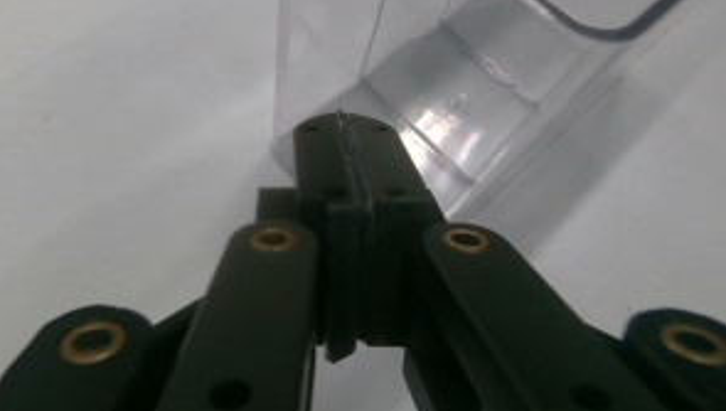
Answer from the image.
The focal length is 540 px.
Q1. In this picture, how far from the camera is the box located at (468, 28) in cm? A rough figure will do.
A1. Roughly 20 cm.

